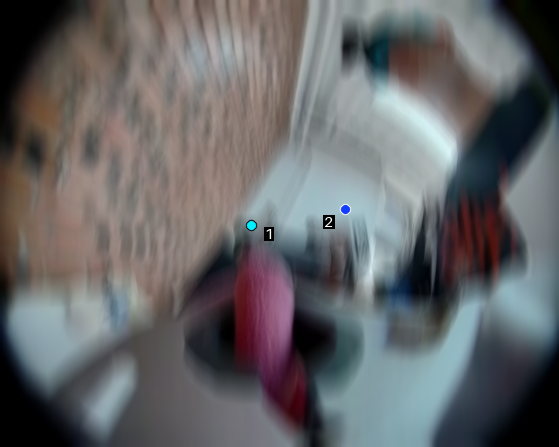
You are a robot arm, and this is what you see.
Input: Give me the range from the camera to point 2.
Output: 138 cm.
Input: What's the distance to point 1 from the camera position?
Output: 127 cm.
